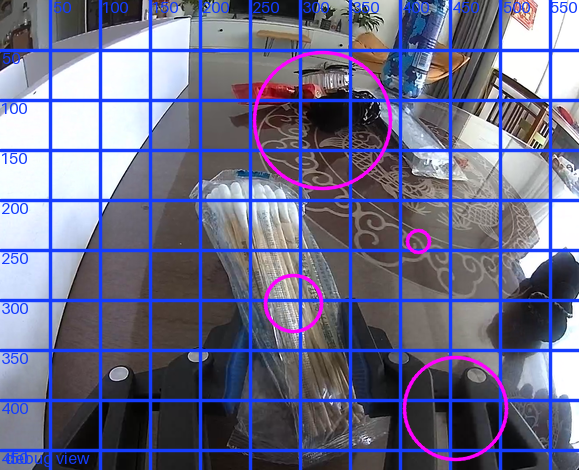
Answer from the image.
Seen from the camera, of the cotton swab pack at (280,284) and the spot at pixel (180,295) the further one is the spot at pixel (180,295).
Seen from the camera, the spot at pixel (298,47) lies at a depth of 2197 mm.
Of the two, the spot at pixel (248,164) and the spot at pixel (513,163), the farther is the spot at pixel (513,163).
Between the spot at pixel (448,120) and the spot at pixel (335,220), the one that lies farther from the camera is the spot at pixel (448,120).
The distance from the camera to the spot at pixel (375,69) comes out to 1598 mm.
